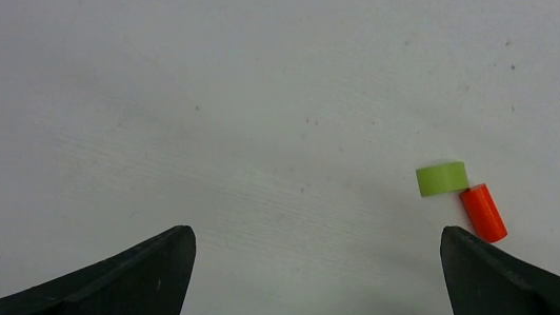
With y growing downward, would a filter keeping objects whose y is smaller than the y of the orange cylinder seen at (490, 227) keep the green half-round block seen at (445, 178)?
Yes.

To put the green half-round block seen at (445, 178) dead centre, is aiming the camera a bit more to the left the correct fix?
No.

